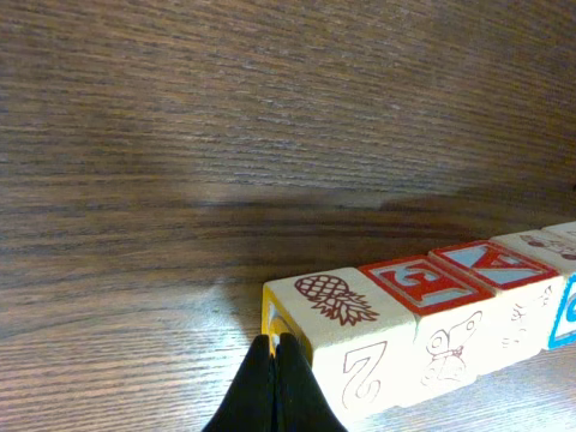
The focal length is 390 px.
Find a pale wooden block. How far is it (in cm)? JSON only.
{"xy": [353, 328], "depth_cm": 9.2}
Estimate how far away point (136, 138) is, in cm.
8.7
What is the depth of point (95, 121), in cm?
8.2
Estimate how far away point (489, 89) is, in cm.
12.4
